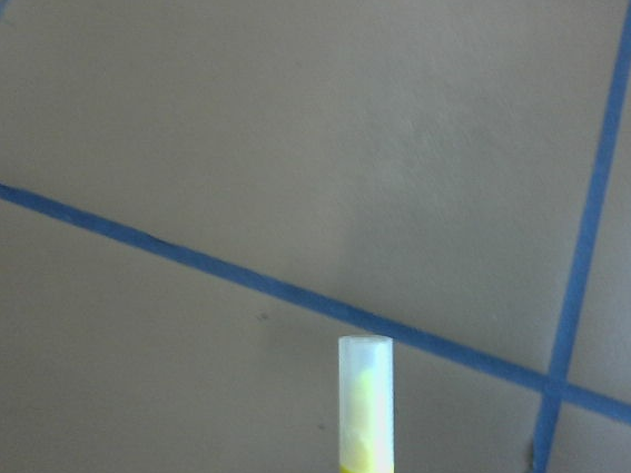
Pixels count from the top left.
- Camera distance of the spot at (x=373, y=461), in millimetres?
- 139 millimetres.
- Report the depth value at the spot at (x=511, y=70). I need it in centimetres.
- 34.1 centimetres.
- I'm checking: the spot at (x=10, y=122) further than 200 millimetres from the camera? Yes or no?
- Yes.
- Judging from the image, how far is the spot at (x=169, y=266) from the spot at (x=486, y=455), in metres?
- 0.207 metres.
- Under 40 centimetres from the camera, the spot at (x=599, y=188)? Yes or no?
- Yes.
